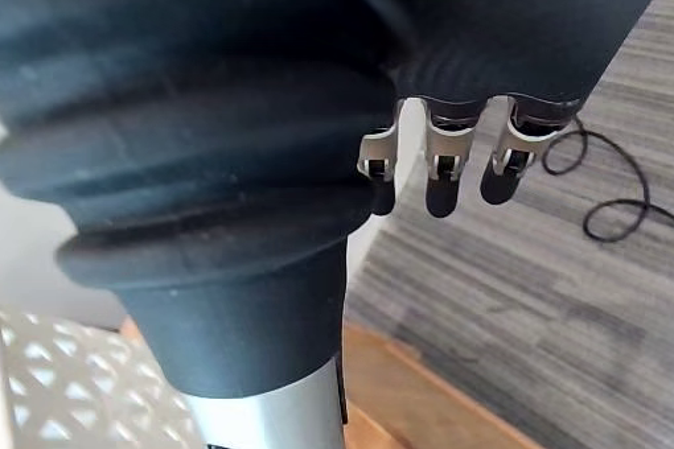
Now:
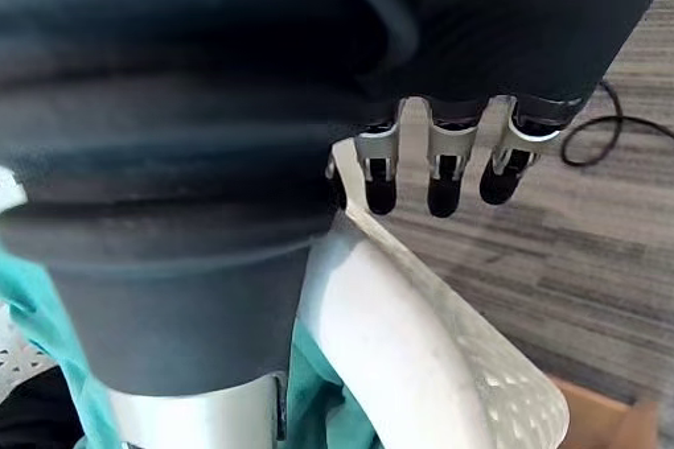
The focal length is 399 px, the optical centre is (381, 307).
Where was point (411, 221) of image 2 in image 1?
[418, 248]
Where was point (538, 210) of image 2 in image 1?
[551, 273]
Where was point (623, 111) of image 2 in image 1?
[650, 199]
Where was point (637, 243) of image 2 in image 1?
[640, 328]
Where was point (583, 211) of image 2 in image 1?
[594, 285]
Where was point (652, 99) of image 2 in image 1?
out of view
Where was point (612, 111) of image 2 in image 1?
[640, 196]
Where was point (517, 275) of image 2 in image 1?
[517, 331]
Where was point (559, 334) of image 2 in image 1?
[548, 400]
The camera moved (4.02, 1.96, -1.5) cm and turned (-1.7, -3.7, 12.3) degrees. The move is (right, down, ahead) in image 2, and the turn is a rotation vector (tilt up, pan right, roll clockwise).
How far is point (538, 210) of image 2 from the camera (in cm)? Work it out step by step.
In image 1: (551, 273)
Lens distortion: small
With the camera's turn undone = (551, 273) rotated by (1.7, 3.7, -12.3) degrees = (570, 220)
Parallax in x = 570 - 538 = 32 px
Pixels from centre = 570 - 381 = 189 px
Depth = (focal length × move right - pixels from centre × move ahead) / parallax = (399 × 4.02 - 189 × (-1.5)) / 32 = (1603.98 - (-283.5)) / 32 = 1887.48 / 32 = 59.0 cm
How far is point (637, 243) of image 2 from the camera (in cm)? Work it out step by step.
In image 1: (640, 328)
Lens distortion: small
With the camera's turn undone = (640, 328) rotated by (1.7, 3.7, -12.3) degrees = (676, 256)
Parallax in x = 676 - 637 = 39 px
Pixels from centre = 676 - 381 = 295 px
Depth = (focal length × move right - pixels from centre × move ahead) / parallax = (399 × 4.02 - 295 × (-1.5)) / 39 = (1603.98 - (-442.5)) / 39 = 2046.48 / 39 = 52.5 cm
